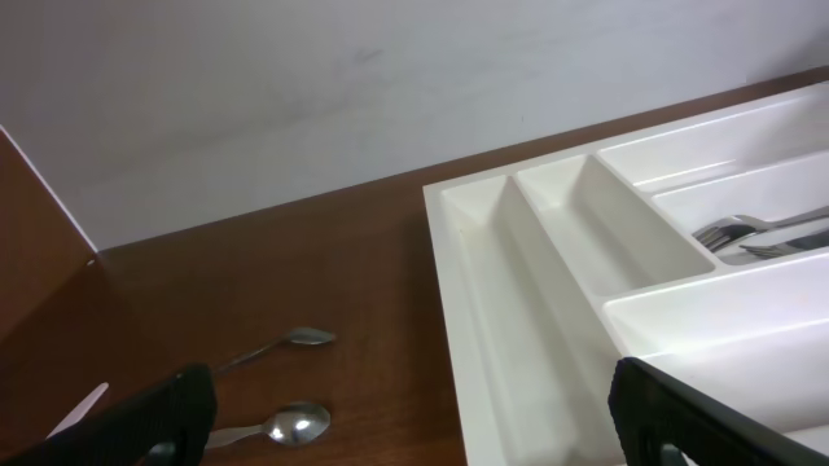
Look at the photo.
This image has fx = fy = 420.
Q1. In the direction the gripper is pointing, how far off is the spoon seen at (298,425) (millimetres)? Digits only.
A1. 125

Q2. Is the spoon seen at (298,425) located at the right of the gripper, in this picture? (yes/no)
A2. No.

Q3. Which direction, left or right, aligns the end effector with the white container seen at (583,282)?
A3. right

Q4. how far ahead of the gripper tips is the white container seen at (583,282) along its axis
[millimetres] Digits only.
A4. 165

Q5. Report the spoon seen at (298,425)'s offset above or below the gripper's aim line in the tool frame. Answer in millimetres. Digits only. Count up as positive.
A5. -167

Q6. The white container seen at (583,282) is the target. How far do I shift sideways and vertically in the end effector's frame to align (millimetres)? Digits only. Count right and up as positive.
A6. (111, -79)

